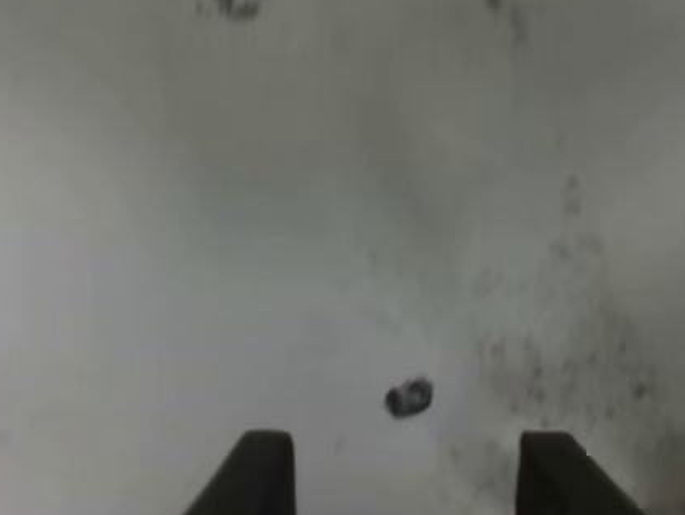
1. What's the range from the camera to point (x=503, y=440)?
I'd say 7.3 inches.
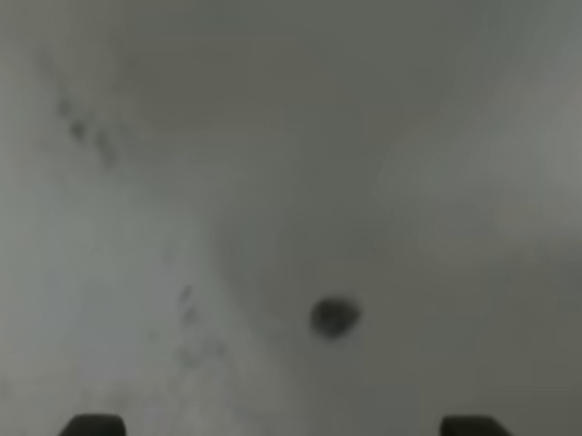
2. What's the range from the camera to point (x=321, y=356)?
I'd say 7.2 inches.
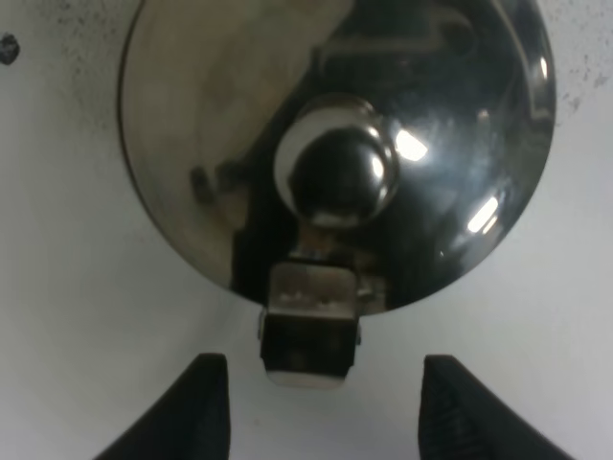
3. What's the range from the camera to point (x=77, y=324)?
I'd say 8.4 inches.
